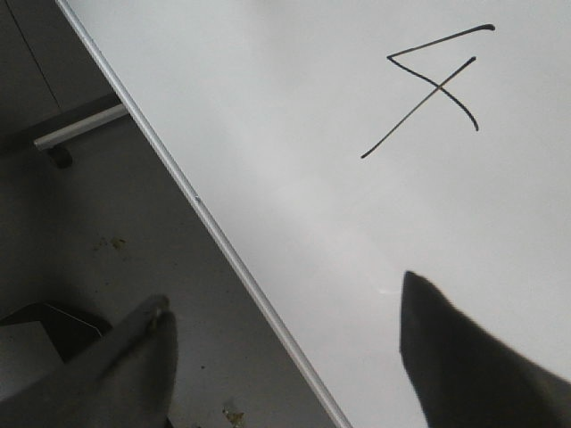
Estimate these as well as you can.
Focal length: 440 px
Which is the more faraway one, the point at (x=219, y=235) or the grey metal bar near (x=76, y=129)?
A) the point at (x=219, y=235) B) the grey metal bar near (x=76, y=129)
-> B
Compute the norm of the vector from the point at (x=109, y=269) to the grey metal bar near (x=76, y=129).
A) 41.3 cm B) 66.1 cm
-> A
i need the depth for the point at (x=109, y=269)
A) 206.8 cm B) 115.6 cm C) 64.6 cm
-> B
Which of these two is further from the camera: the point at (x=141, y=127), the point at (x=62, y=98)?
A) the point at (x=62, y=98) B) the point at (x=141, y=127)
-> A
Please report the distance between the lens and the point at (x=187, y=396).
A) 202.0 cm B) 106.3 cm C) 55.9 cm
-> B
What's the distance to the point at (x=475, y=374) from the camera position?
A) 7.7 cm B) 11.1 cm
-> A
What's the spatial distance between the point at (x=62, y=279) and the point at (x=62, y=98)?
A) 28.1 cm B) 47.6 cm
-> B
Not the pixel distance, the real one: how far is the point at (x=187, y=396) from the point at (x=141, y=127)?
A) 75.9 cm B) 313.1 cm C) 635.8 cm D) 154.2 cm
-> A
